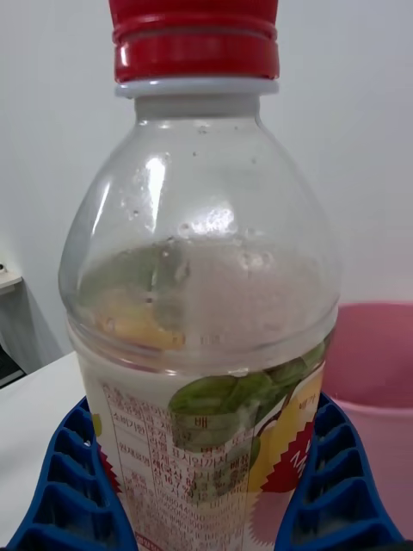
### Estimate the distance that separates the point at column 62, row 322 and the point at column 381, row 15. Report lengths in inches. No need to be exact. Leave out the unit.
49

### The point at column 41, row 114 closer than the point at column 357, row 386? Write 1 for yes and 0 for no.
0

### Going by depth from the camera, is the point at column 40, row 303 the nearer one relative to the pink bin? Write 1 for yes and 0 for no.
0

